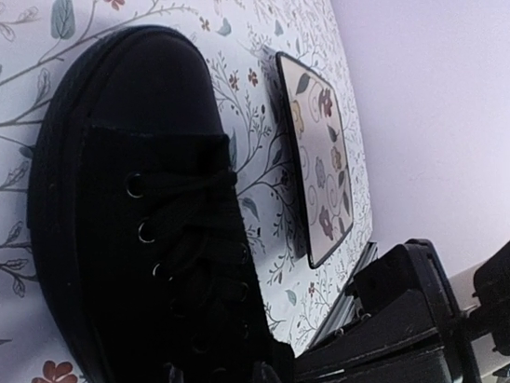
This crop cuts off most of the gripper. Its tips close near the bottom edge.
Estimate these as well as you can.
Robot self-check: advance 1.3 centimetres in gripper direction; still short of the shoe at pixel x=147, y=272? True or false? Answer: true
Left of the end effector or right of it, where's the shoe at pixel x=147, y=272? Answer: left
